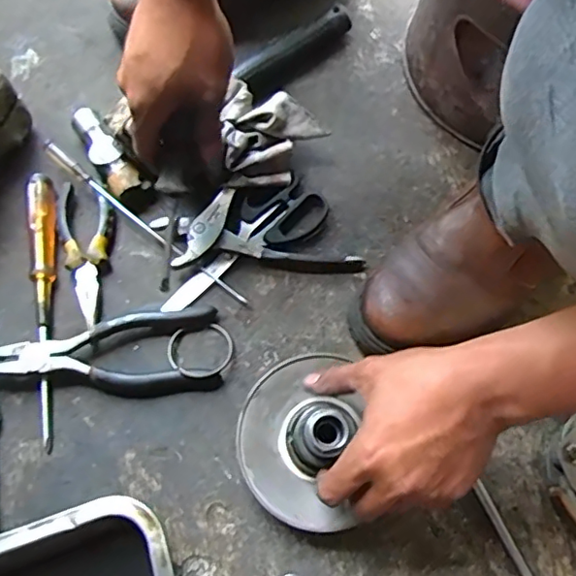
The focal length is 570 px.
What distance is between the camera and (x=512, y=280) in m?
0.470

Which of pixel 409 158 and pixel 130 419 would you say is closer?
pixel 130 419

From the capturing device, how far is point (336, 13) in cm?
61.2

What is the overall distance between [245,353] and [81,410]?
0.486 feet

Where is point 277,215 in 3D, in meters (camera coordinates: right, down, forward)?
(-0.010, -0.069, 0.548)

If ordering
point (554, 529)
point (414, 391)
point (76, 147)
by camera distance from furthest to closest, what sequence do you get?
point (76, 147)
point (554, 529)
point (414, 391)

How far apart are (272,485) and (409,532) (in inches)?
4.72

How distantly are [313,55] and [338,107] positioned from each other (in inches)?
2.55

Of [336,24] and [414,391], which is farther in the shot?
[336,24]

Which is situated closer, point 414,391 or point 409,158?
point 414,391

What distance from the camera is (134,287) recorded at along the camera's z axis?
20.78 inches

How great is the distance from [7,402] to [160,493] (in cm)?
15.5

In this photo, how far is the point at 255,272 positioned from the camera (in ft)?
1.751

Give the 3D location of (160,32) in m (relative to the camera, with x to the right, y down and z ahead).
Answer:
(-0.084, -0.169, 0.378)

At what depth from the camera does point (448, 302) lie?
0.467 meters

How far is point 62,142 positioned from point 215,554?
415mm

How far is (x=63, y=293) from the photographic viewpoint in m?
0.528

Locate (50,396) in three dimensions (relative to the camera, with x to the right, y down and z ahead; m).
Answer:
(-0.203, 0.093, 0.490)

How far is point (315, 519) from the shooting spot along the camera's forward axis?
0.432 metres

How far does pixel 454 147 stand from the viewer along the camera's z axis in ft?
1.923

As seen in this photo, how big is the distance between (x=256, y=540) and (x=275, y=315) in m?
0.189

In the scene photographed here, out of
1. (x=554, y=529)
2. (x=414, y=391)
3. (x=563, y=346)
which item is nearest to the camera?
(x=563, y=346)

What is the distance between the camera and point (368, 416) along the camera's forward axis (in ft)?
1.219
